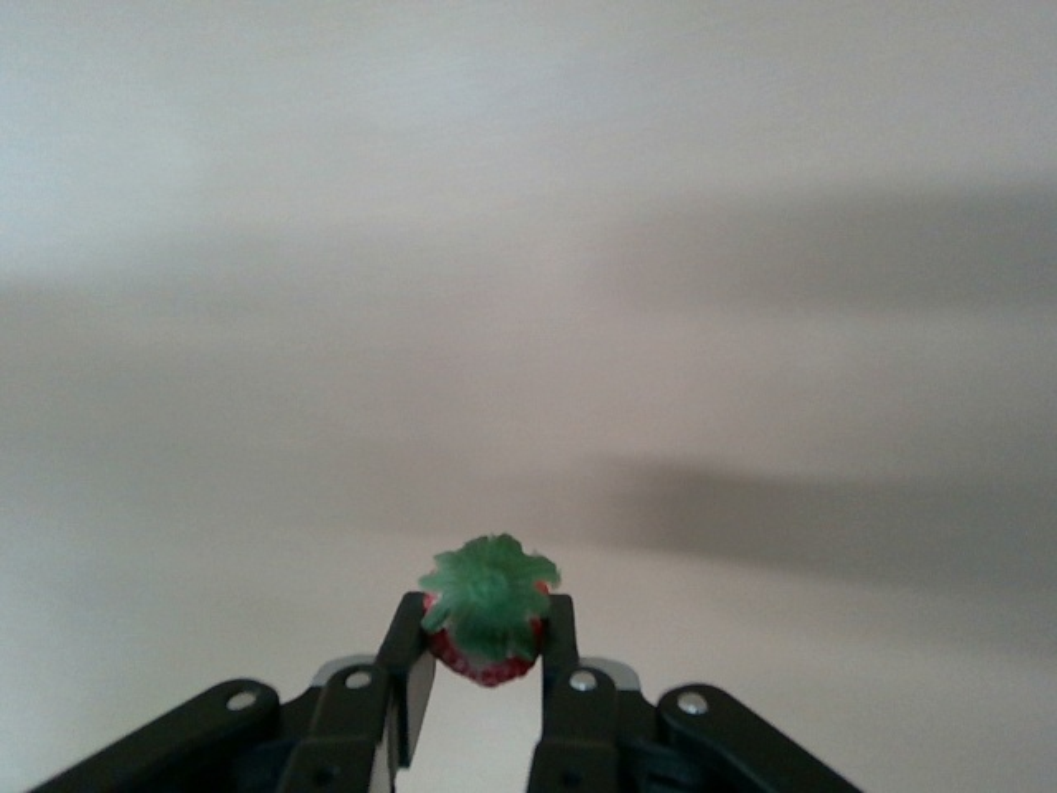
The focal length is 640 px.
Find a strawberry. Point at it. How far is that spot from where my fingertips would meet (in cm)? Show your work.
Where the fingertips would meet: pixel (490, 631), depth ≈ 16.4 cm
Strawberry: pixel (486, 602), depth ≈ 13.3 cm
Forward = object depth − fingertip depth = 13.3 − 16.4 = -3.1 cm
Right of the fingertips ≈ 0.1 cm
Down from the fingertips ≈ -1.7 cm
Total distance = √(forward² + right² + down²) = √((-3.1)² + 0.1² + (-1.7)²) = 3.5 cm
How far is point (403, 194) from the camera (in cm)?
21.1
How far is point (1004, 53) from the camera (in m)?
0.153
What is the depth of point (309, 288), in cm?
23.4
